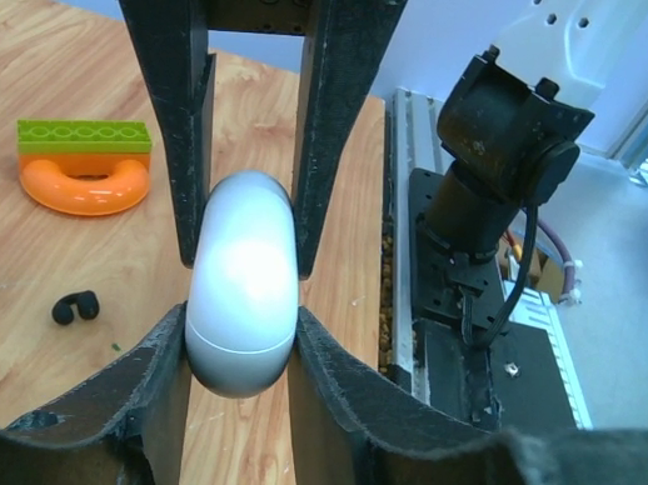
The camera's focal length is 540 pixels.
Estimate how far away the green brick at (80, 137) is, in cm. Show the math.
Physical size ≈ 9.4 cm
Edges: (18, 137), (149, 137)
Size in pixels = 149 − 18 = 131 px
Distance from the camera = focal length × physical size ÷ size in pixels = 540 × 9.4 ÷ 131 = 38.7 cm
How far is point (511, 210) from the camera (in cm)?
39.9
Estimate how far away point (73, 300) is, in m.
0.32
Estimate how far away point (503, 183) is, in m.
0.36
